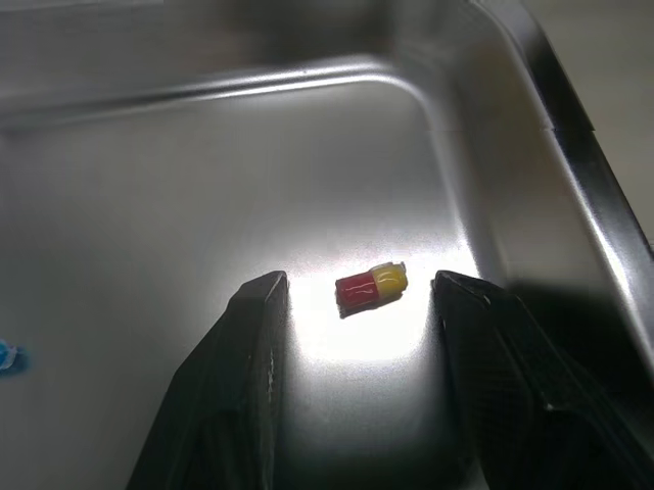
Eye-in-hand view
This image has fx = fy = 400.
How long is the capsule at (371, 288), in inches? 0.7 inches.
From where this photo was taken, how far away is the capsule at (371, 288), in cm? Somewhere near 9.7 centimetres.
